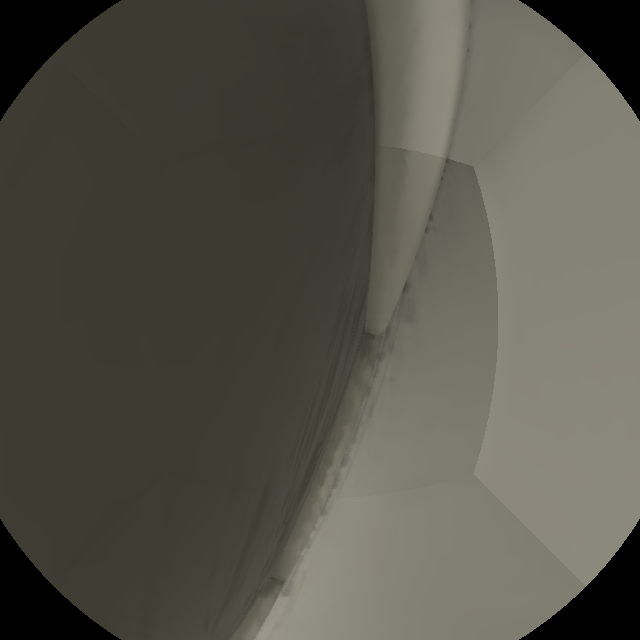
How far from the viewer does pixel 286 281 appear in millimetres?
185

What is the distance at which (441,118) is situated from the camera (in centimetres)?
26.3

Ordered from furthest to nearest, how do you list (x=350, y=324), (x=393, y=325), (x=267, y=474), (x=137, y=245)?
(x=393, y=325) > (x=350, y=324) > (x=267, y=474) > (x=137, y=245)

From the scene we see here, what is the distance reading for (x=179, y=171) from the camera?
2.41 inches

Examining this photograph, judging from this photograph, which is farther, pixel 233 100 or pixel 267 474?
pixel 267 474

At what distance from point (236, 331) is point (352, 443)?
51.87 inches

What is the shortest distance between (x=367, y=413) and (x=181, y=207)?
40.56 inches

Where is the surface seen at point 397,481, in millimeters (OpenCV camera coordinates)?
(88, 182, 201)

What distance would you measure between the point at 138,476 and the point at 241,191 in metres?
0.154

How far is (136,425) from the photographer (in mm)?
68

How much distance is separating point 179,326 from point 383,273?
914 mm

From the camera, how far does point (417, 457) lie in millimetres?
180

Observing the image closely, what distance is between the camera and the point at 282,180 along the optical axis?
13.0cm

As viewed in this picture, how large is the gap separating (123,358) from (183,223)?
0.188 feet

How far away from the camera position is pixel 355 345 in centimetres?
125.1

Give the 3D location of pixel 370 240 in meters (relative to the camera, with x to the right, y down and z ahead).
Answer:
(0.161, -0.253, 0.682)

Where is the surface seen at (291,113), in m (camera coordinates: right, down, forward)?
(-0.019, -0.138, 0.106)

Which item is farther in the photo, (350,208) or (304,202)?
(350,208)

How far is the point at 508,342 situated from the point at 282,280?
16.5 cm

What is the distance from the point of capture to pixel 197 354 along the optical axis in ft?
0.339

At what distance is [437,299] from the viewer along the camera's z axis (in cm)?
30.1

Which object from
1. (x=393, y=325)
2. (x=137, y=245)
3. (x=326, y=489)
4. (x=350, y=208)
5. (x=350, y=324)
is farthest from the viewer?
(x=326, y=489)

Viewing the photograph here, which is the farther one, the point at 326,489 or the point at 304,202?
the point at 326,489
